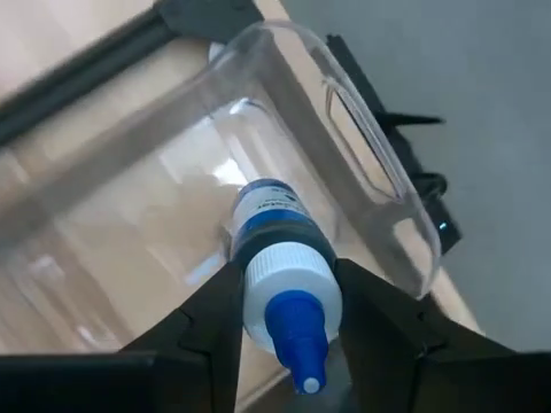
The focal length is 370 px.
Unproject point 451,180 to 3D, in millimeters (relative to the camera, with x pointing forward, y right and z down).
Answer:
(1287, 597, -88)

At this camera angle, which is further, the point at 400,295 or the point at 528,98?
the point at 528,98

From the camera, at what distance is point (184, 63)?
10.49 inches

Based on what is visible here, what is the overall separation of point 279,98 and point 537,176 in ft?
4.702

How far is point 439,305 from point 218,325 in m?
0.291

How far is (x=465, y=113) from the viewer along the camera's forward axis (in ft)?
4.223

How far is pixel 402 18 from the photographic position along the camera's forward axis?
1.218 m

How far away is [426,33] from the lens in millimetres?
1240

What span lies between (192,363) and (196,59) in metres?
0.256

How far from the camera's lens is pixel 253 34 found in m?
0.262

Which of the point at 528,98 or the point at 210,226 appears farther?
the point at 528,98

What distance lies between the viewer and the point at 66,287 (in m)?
0.264

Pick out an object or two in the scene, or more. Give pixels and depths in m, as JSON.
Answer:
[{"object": "white bottle", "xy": [268, 213], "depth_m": 0.120}]

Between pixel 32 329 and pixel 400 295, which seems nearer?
pixel 400 295

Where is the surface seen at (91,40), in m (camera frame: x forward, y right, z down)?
(0.251, -0.128, -0.115)

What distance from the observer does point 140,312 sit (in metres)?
0.276

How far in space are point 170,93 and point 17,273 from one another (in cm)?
17.0

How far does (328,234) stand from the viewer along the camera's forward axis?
304 mm
